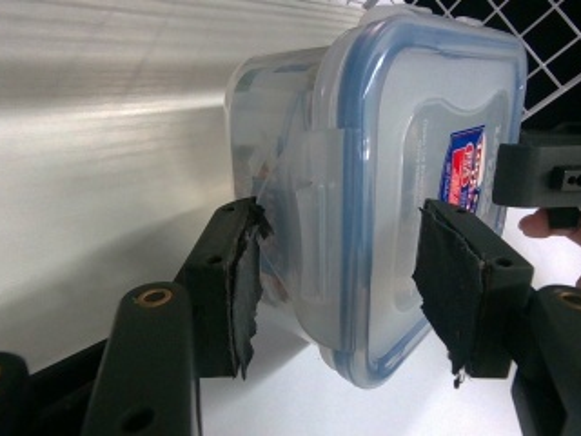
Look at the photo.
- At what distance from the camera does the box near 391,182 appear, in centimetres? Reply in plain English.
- Seen from the camera, the box near 391,182 lies at a depth of 9.1 cm.
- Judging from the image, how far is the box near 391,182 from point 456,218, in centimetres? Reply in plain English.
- The vector from the box near 391,182 to point 456,218 has a length of 1.7 cm.
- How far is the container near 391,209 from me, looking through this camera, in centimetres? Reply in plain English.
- The estimated depth of the container near 391,209 from the camera is 9.3 cm.
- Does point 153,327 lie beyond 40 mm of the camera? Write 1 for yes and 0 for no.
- 1
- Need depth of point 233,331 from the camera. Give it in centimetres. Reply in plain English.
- From where the picture was taken, point 233,331 is about 7.9 cm away.
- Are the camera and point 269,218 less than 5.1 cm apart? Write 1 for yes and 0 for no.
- 0
